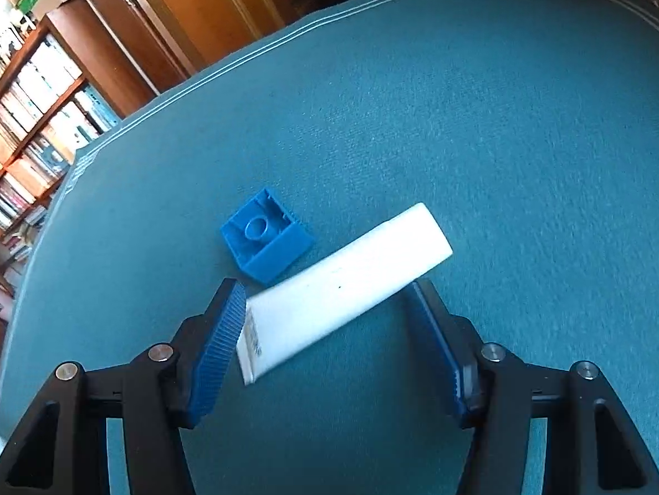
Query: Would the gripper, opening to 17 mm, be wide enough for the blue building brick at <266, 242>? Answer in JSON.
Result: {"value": false}
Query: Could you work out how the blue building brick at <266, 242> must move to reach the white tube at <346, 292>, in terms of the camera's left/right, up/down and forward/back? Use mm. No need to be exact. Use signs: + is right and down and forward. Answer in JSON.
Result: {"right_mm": 34, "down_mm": 17, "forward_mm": -21}
